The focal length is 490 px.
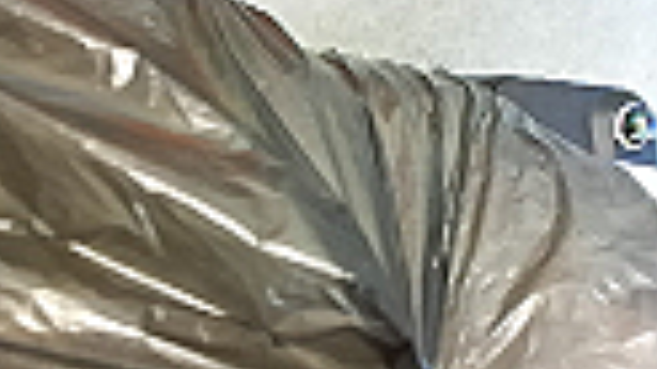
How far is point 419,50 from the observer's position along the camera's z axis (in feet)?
2.843

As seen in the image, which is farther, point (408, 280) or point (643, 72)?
point (643, 72)

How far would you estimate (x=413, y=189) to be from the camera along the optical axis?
13.7 centimetres

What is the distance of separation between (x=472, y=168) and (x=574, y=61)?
3.206 feet

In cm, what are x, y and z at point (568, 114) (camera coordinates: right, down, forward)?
(27.9, -8.0, 57.2)

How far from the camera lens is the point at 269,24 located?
15.7cm

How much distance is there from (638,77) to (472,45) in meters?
0.406

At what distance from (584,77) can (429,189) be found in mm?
992

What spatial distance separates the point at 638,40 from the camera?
103.8 centimetres

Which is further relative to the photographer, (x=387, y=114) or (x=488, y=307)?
(x=387, y=114)

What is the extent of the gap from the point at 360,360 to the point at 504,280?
44 millimetres

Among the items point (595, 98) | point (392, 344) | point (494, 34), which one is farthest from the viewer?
point (494, 34)

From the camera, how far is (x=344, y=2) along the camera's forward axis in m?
0.824

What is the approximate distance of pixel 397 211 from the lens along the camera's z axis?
13.4 centimetres

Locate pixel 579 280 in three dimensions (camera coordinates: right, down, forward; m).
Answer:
(0.068, 0.026, 0.131)

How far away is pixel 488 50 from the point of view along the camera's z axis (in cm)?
91.5

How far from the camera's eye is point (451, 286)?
126 millimetres
